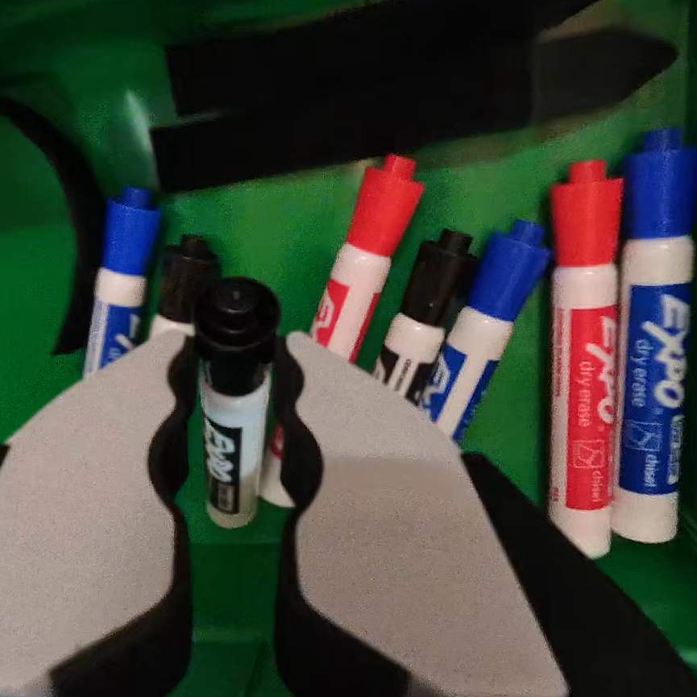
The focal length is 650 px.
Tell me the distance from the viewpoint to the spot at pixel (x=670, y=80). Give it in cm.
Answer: Approximately 20.0 cm
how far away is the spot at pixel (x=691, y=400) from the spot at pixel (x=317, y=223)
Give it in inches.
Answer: Approximately 4.9 in
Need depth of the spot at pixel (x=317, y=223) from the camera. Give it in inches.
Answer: Approximately 8.6 in
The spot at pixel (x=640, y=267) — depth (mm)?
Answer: Approximately 199 mm
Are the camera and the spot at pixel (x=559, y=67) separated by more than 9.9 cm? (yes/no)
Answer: Yes
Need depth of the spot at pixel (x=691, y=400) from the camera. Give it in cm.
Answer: Approximately 21.5 cm
